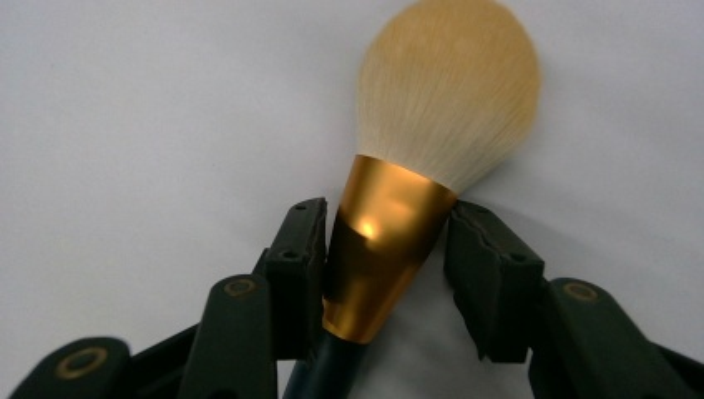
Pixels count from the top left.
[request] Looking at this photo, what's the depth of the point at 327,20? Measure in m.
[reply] 0.121
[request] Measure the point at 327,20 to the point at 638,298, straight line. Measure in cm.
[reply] 12.6
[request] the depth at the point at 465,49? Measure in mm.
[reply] 72
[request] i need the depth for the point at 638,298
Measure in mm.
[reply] 101
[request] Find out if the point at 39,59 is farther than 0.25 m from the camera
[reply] No
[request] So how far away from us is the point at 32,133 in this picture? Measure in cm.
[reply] 13.2
